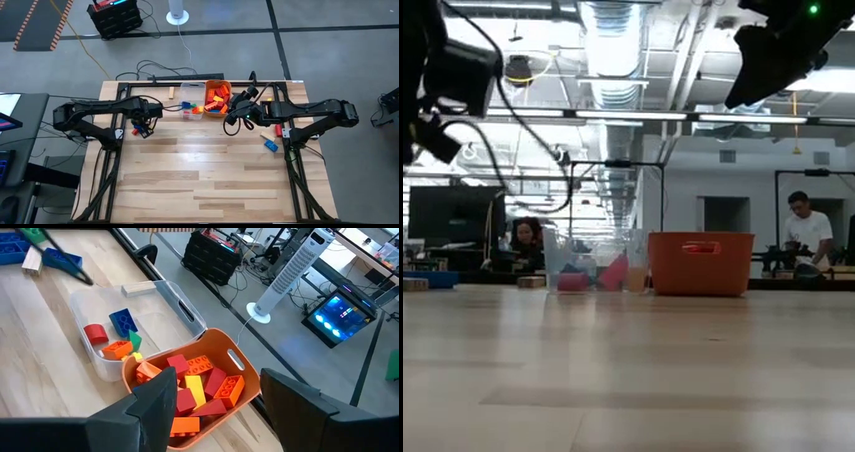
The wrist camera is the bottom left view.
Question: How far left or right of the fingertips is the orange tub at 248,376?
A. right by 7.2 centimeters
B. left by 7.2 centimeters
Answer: A.

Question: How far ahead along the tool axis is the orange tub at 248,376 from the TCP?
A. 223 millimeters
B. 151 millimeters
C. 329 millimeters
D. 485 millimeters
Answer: A.

